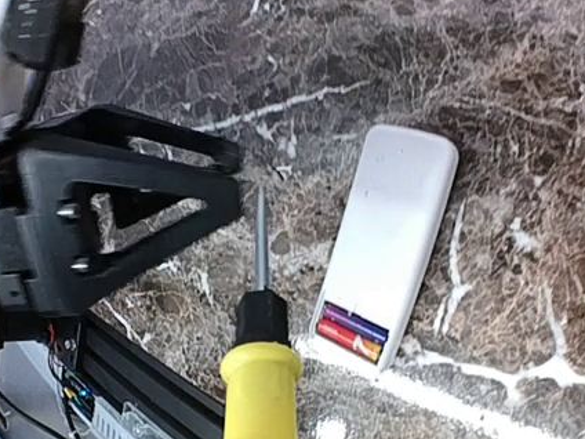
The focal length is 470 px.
Of the spot at pixel (329, 243) and the spot at pixel (232, 160), nearest the camera position is the spot at pixel (232, 160).
By my estimate, the spot at pixel (507, 401) is 0.213 m from the camera.
Of the spot at pixel (221, 36) and the spot at pixel (340, 242), the camera is closer to the spot at pixel (340, 242).
The spot at pixel (145, 184) is at a depth of 0.158 m.
The range from the camera to the spot at pixel (269, 199) is 0.325 m.
